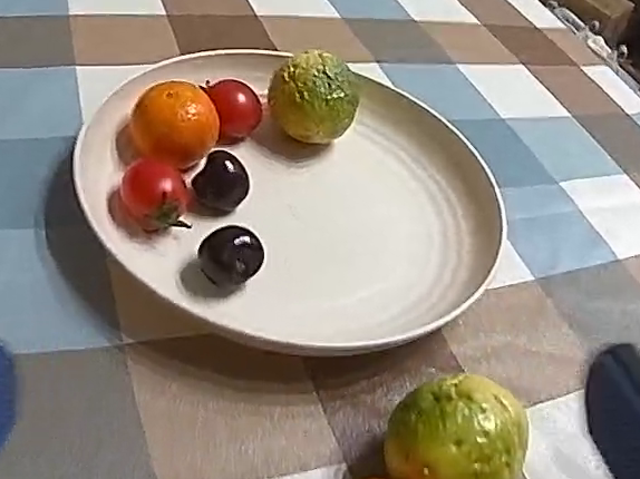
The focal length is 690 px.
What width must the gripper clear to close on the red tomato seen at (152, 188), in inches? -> Roughly 1.1 in
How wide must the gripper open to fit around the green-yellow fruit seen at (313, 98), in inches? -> Roughly 1.8 in
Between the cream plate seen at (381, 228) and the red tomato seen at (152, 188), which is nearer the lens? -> The red tomato
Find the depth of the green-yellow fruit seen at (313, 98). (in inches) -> Roughly 13.1 in
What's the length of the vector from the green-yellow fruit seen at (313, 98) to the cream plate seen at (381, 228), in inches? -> Roughly 2.8 in
